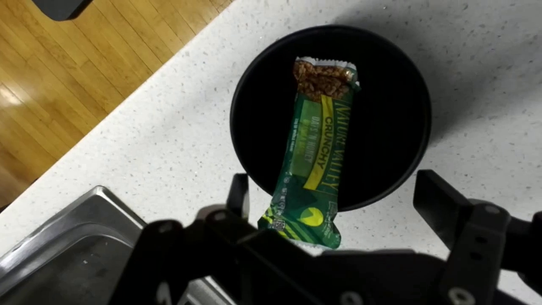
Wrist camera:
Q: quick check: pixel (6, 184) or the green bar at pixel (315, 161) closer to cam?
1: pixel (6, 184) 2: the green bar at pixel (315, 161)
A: 2
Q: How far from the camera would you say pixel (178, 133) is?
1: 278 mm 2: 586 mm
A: 1
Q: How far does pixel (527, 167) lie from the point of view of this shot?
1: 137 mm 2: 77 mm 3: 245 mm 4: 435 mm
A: 3
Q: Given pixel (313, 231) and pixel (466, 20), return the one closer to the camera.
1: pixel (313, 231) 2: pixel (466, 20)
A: 1
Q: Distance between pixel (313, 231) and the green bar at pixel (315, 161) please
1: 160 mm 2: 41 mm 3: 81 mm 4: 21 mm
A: 2
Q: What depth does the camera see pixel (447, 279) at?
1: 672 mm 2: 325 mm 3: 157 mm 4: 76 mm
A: 4
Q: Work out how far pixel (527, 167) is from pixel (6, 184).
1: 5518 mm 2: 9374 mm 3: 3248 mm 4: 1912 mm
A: 4
